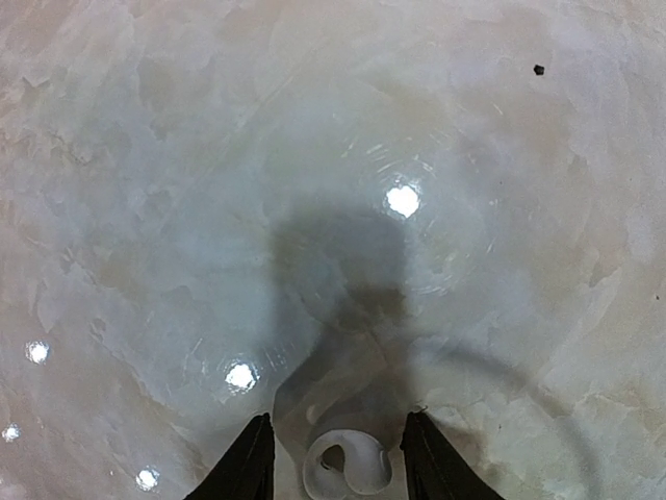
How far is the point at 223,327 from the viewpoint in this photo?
10.0cm

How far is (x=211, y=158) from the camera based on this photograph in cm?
9.9

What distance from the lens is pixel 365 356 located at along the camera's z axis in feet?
0.316

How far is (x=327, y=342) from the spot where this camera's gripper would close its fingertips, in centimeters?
2.7

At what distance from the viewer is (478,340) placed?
9.3 cm

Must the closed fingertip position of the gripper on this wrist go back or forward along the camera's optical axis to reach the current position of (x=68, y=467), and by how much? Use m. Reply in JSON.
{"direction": "forward", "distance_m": 0.019}

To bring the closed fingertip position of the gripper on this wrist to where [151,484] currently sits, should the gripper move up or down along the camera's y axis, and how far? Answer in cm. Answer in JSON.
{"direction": "down", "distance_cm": 4.1}

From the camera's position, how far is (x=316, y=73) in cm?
9.5

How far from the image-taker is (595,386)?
89 mm

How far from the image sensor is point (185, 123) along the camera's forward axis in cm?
10.0

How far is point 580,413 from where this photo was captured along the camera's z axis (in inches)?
3.51

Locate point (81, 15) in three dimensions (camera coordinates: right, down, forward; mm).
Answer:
(-112, -103, 105)

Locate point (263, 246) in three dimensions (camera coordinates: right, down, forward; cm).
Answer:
(-2.0, -0.1, 9.8)

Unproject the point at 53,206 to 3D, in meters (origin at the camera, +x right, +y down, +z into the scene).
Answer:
(-0.109, -0.016, 0.107)

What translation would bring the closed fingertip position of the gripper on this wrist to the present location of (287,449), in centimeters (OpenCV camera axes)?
(-1.6, 1.1, 0.6)

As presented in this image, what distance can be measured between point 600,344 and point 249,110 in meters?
0.131

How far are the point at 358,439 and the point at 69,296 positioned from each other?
114 millimetres

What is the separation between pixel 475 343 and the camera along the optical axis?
3.65 inches

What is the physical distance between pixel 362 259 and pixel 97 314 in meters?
0.095

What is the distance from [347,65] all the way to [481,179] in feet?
0.166

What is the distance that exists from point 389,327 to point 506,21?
0.103 m
